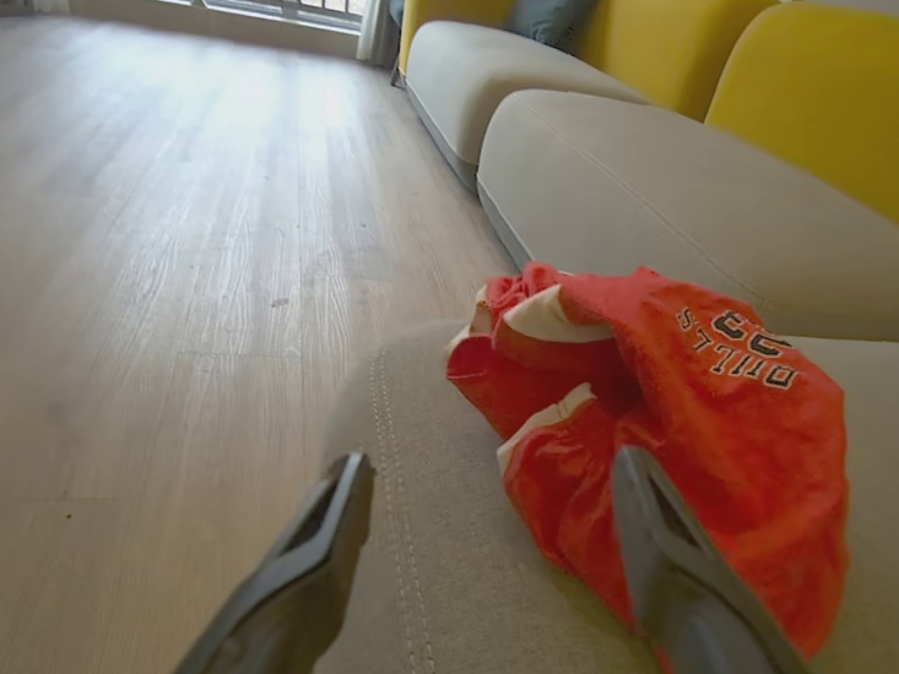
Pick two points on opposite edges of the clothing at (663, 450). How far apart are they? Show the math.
Physical size ≈ 15.2 cm
Edge pixels: (488, 422), (848, 481)
Size in the image = √((848 − 488)² + (481 − 422)²) = 365 px
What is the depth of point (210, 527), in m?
0.677
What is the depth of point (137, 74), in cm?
217.5
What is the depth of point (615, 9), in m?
2.005
